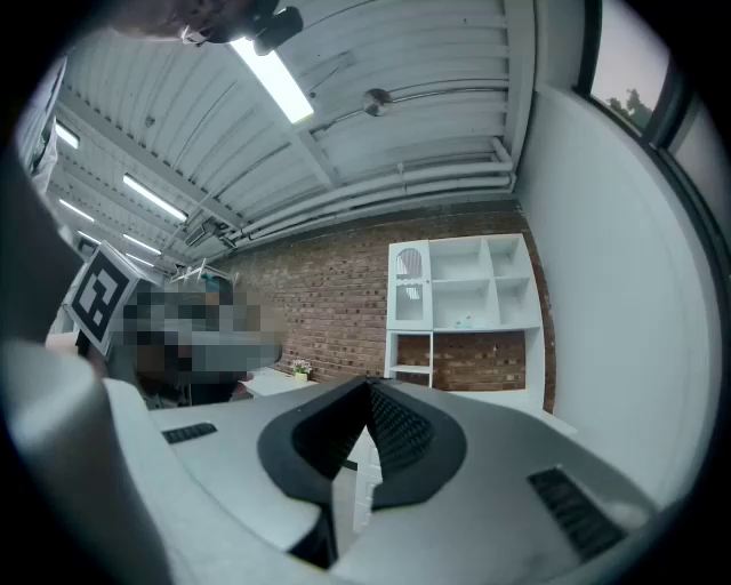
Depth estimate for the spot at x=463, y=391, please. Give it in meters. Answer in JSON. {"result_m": 1.076}
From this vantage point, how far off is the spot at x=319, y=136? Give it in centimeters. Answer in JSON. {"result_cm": 129.7}
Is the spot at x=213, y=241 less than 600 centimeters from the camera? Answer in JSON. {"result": true}
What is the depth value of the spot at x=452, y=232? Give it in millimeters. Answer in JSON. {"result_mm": 1464}
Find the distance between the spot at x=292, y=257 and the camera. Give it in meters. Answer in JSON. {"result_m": 2.152}
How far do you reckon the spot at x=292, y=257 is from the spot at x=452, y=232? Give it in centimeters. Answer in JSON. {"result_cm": 190.6}
